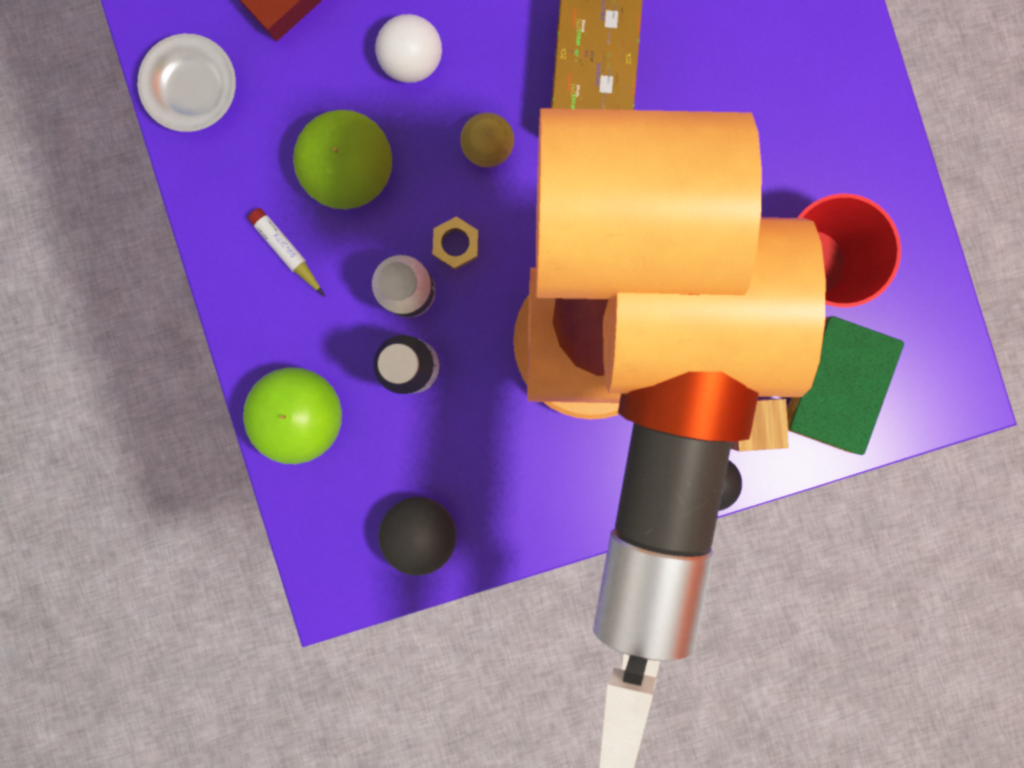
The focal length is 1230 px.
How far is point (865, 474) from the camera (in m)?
2.026
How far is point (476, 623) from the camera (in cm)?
202.7
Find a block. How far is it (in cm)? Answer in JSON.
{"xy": [767, 428], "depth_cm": 104.1}
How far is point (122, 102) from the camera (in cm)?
202.6
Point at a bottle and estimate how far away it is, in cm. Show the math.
Location: (403, 286)
Opposite edges: (384, 306), (423, 267)
Span in the image = sqrt((423 - 384)^2 + (306 - 267)^2) = 55 px
Actual span ≈ 4.5 cm
Distance = focal length * actual span / span in the image = 1230 * 4.5 / 55 = 100.6 cm
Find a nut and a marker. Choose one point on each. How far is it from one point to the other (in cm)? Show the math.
Nut: at (449, 228), depth ≈ 106.2 cm
Marker: at (283, 247), depth ≈ 106.7 cm
Gap across the image ≈ 14.5 cm
Depth gap = 106.7 - 106.2 = 0.5 cm
Straight-line distance = sqrt(gap across the image^2 + depth gap^2) = sqrt(14.5^2 + 0.5^2) = 14.5 cm
